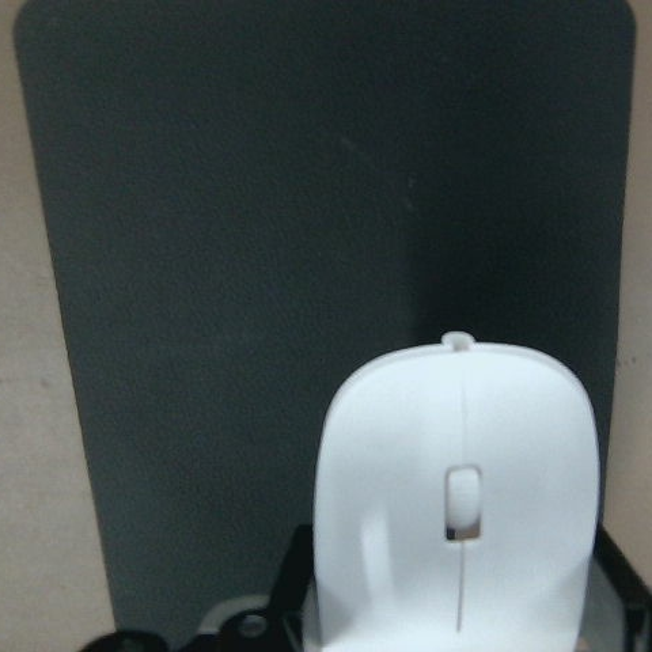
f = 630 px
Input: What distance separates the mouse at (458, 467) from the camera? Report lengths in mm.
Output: 118 mm
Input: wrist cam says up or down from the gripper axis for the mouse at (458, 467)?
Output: up
